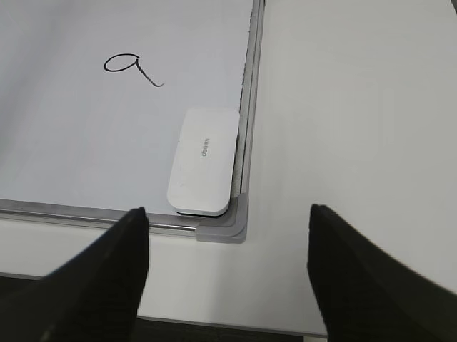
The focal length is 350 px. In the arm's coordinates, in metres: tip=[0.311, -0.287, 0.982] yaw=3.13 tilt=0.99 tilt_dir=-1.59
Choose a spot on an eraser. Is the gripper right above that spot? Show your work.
Eraser: pixel (203, 160)
Spot straight below the gripper: (224, 319)
Error right in the picture: about -0.019 m
Error up in the picture: about 0.148 m
Picture right, in the arm's axes = (cos(yaw), sin(yaw)) = (cos(3.13), sin(3.13)) = (-1.000, 0.012)
Picture up, in the arm's axes = (-sin(yaw), cos(yaw)) = (-0.012, -1.000)
Move = error right * picture right + error up * picture up = -0.019 * (-1.000, 0.012) + 0.148 * (-0.012, -1.000) = (0.017, -0.148) m
Goal = tip + move = (0.311, -0.287) + (0.017, -0.148) = (0.328, -0.435) m
Distance to move = sqrt(0.017^2 + (-0.148)^2) = 0.149 m
Lined up (within 0.02 m)? 0.149 >= 0.02, so no
